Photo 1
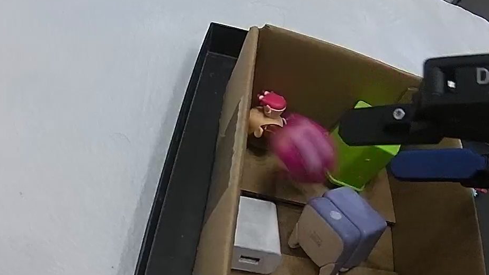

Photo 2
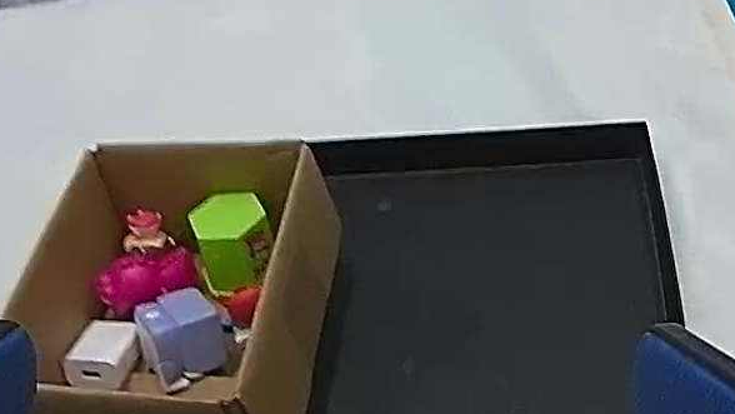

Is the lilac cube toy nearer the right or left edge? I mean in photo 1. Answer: right
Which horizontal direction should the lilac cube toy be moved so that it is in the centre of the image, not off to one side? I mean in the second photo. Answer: right
